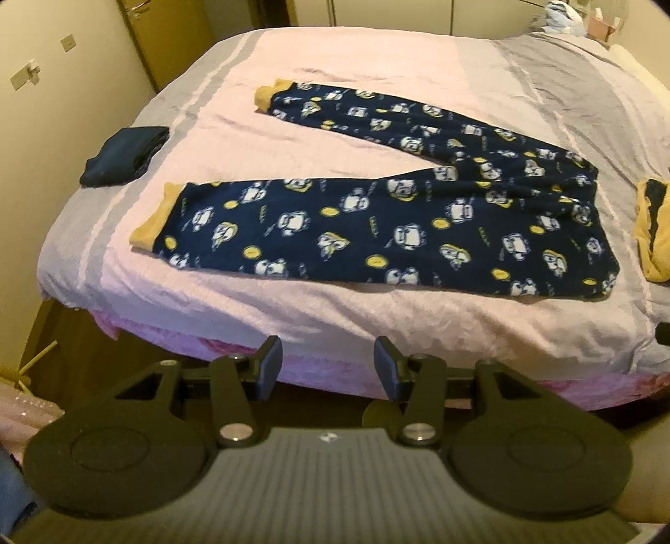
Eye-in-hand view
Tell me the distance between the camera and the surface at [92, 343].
46.9 in
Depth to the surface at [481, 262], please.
18.2 in
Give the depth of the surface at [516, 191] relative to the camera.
20.6 in
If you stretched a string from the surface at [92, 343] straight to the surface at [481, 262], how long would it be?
64.8 in
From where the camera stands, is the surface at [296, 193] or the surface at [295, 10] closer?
The surface at [296, 193]
